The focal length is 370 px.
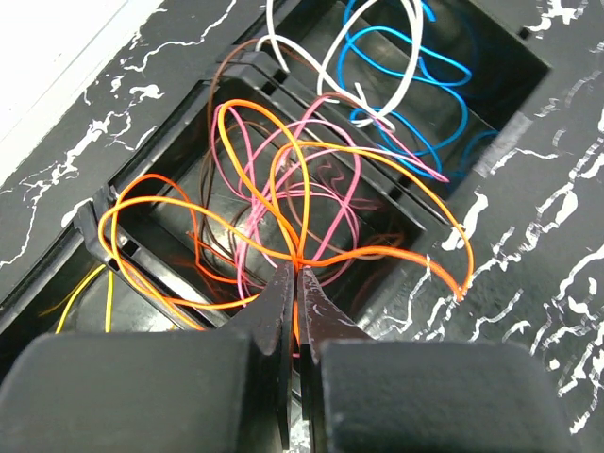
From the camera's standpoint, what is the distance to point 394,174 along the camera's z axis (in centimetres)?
19.7

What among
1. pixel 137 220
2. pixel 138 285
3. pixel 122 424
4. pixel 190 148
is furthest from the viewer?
pixel 190 148

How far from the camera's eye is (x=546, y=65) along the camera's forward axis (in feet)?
0.68

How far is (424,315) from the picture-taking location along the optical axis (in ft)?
0.90

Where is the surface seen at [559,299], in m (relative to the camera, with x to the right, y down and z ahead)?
(0.197, 0.054, 0.281)

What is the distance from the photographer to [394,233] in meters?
0.23

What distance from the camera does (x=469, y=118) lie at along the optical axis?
27.9 centimetres

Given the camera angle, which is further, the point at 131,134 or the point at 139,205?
the point at 131,134

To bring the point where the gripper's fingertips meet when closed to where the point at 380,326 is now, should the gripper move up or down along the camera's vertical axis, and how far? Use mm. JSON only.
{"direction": "down", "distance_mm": 52}

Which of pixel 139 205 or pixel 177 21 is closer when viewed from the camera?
pixel 139 205

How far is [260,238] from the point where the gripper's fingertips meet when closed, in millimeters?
123

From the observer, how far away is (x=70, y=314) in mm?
258

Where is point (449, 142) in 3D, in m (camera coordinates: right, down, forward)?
(0.111, -0.066, 0.279)

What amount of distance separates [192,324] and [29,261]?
0.530 ft

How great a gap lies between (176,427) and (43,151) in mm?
298

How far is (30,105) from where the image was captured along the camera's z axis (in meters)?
0.27

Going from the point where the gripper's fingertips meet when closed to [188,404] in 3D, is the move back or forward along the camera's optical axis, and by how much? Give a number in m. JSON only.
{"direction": "back", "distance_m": 0.109}

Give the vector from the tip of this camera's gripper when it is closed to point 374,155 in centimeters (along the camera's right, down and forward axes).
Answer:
(3.9, -5.9, 4.4)

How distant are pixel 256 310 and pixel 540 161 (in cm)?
28.5

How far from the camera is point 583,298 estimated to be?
0.28 metres

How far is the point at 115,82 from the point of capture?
0.892 ft

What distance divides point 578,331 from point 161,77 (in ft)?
1.22

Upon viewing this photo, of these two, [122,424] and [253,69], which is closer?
[122,424]

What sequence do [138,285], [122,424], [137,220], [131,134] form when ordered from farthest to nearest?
[131,134] > [137,220] > [138,285] > [122,424]

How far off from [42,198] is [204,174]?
118 mm

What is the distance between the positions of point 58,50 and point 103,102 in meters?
0.05

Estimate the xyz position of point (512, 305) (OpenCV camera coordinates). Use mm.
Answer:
(160, 57, 278)
